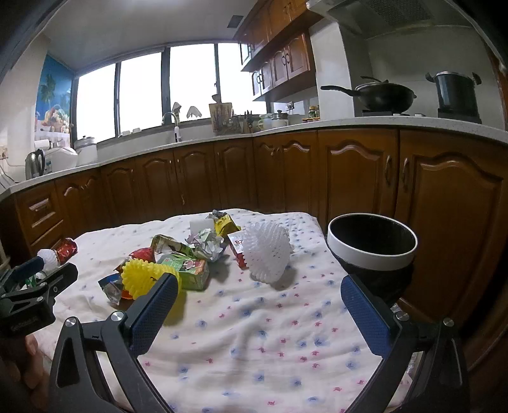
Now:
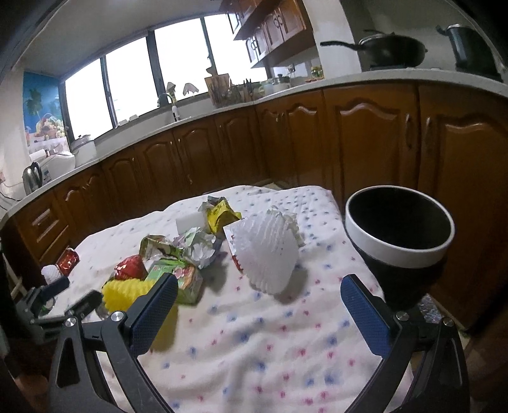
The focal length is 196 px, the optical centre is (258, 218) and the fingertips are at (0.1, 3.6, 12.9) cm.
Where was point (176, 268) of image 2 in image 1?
[187, 260]
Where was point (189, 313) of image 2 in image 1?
[197, 296]
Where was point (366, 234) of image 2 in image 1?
[344, 245]
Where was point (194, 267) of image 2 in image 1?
[205, 260]
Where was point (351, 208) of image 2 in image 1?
[333, 228]
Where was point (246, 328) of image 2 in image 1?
[249, 305]
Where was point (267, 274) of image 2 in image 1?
[267, 268]
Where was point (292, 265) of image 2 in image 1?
[284, 265]
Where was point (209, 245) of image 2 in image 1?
[218, 244]
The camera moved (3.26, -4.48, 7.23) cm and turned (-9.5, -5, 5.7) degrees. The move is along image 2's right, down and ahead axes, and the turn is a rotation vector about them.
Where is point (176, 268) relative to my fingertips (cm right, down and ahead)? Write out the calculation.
Same point in image 1: (187, 260)
Lens distortion: small
With the camera's turn undone = (187, 260) rotated by (9.5, 5, -5.7) degrees = (210, 232)
Parallax in y = 232 - 268 = -36 px
Pixels from centre = 232 - 218 = 14 px
Depth = (focal length × move down - pixels from centre × move ahead) / parallax = (196 × (-4.48) - 14 × 7.23) / (-36) = (-878.08 - 101.22) / (-36) = -979.3 / (-36) = 27.2 cm
Right of the camera ≈ -12.4 cm
Down from the camera ≈ 7.6 cm
Offset = (right, down, depth) - fingertips = (-12.4, 7.6, 27.2) - (0.1, 3.6, 12.9) = (-12.5, 4.0, 14.3) cm
Is that point where the fingertips would close? no
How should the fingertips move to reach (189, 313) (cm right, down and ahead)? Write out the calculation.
Same point in image 1: (197, 296)
Lens distortion: too large to triangulate
Depth ≈ 22.4 cm
Right of the camera ≈ -9.0 cm
Down from the camera ≈ 12.5 cm
Offset = (right, down, depth) - fingertips = (-9.0, 12.5, 22.4) - (0.1, 3.6, 12.9) = (-9.1, 8.9, 9.5) cm
Is that point where the fingertips would close? no
